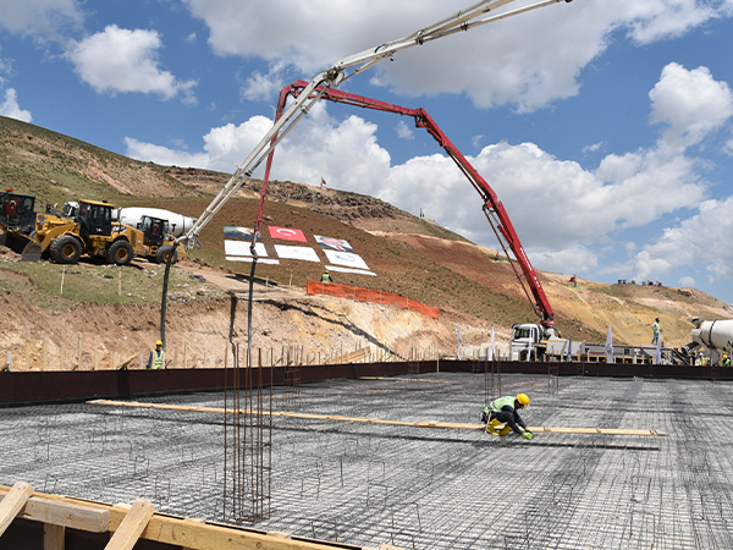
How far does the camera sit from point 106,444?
9079mm

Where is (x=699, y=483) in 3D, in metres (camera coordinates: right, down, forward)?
(4.08, 2.56, 7.14)

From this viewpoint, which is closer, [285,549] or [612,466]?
[285,549]

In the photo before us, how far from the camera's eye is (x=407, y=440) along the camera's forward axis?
32.6 ft

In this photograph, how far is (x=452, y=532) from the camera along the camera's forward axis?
5.22m

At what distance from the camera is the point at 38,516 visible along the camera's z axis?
14.2 feet

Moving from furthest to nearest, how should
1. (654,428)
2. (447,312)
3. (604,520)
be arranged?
(447,312), (654,428), (604,520)

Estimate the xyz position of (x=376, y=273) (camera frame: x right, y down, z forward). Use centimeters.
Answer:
(110, -19, 6200)

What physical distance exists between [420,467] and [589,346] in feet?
100.0

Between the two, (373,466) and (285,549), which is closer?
(285,549)

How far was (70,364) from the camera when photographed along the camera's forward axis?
20543 millimetres

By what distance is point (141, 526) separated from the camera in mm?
3942

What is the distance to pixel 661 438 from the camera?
10.5 m

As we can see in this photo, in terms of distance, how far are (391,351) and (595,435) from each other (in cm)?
2744

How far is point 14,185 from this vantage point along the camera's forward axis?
59.7m

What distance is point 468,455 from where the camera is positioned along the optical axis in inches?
346

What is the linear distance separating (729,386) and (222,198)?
23168 millimetres

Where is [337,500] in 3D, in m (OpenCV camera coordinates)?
(-0.30, 2.39, 6.18)

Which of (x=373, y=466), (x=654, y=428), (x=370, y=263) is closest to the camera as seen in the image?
(x=373, y=466)

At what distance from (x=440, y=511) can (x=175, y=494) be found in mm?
2893

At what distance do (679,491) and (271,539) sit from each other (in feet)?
17.3

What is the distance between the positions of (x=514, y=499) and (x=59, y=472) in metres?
5.50
